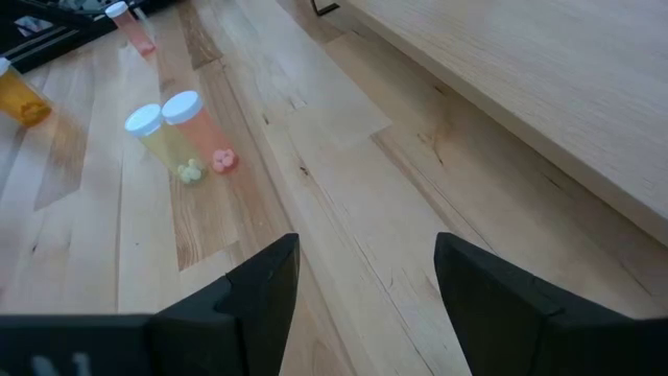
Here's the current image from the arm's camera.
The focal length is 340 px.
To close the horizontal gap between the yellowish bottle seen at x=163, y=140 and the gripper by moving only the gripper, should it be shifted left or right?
left
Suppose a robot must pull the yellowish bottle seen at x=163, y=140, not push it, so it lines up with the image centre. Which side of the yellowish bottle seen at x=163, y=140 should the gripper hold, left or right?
right
